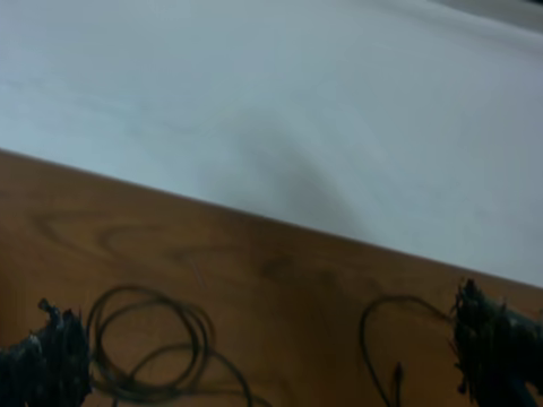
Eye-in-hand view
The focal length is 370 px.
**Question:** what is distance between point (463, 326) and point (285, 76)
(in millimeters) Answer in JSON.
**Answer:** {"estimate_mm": 356}

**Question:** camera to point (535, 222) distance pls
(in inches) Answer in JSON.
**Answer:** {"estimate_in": 21.0}

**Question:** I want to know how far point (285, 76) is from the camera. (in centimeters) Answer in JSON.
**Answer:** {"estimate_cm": 40.4}

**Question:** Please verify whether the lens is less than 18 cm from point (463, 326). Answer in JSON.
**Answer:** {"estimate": true}

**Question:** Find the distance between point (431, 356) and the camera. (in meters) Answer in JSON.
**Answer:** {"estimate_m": 0.531}

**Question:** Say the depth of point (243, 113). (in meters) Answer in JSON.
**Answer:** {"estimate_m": 0.449}

